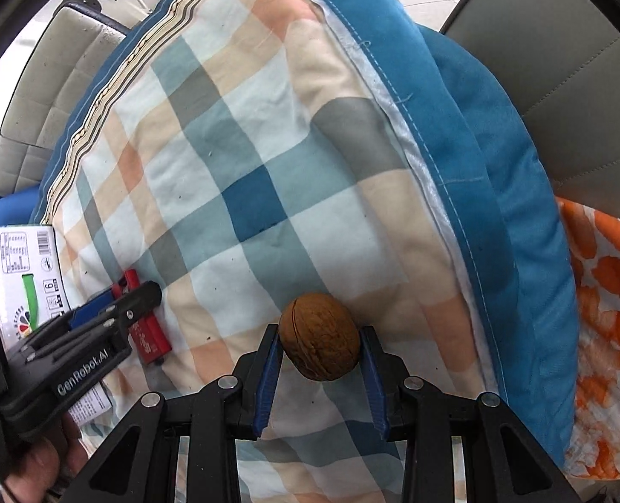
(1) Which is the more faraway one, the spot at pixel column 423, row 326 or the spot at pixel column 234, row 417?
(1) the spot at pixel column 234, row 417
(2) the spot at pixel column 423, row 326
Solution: (2) the spot at pixel column 423, row 326
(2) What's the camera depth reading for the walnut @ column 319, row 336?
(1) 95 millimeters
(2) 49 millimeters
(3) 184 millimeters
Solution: (1) 95 millimeters
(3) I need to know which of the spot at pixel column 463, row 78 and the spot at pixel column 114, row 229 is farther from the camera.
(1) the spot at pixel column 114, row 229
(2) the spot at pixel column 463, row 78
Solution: (1) the spot at pixel column 114, row 229
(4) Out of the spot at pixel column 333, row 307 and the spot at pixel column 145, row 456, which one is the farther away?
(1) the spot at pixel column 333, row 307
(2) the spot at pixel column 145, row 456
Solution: (1) the spot at pixel column 333, row 307
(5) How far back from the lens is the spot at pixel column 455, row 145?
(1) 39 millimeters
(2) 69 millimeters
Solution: (2) 69 millimeters
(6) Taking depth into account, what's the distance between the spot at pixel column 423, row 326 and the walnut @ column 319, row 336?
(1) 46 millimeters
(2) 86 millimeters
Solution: (1) 46 millimeters
